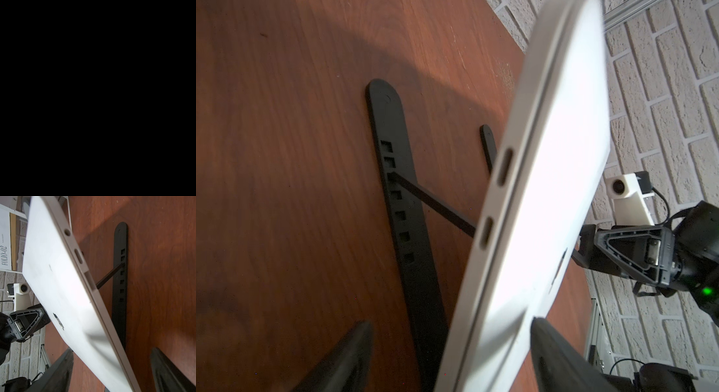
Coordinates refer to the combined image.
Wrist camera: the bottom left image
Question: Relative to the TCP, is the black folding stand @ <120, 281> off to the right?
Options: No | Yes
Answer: Yes

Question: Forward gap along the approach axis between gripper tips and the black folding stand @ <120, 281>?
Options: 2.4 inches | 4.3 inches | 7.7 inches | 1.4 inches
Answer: 4.3 inches

